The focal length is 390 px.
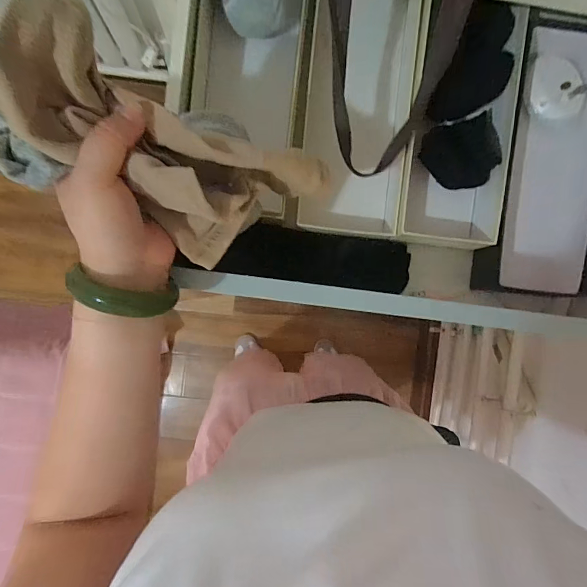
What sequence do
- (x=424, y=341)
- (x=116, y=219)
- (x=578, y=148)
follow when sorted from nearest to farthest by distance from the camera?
(x=116, y=219) < (x=578, y=148) < (x=424, y=341)

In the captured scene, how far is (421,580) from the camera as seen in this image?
0.16 metres

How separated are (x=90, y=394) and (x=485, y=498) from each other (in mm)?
258

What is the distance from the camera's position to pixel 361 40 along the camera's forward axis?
44.7cm

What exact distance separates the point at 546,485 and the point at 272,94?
79.5 centimetres

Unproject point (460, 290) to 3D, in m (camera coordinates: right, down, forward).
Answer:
(0.190, 0.000, 0.448)

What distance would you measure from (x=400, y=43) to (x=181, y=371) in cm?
111.5

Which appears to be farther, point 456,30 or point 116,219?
point 456,30

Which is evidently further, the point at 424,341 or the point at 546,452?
the point at 424,341

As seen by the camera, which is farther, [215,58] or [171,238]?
[215,58]

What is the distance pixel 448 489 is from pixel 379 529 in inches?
1.78

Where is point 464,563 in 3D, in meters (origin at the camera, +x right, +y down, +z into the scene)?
(0.074, 0.118, 0.161)

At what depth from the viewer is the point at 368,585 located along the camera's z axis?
0.17m

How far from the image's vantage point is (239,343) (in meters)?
1.30

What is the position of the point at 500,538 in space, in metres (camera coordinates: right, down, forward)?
(0.093, 0.111, 0.168)

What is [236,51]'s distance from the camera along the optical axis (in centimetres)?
43.8

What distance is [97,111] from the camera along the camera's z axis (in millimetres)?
237

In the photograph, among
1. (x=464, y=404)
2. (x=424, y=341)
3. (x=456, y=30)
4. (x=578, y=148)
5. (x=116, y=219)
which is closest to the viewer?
(x=116, y=219)

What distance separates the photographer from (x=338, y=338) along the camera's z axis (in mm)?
1323

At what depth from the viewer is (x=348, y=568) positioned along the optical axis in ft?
0.56

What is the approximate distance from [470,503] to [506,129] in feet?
1.20

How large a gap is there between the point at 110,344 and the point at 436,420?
1.06 metres

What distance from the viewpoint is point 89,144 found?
0.747ft
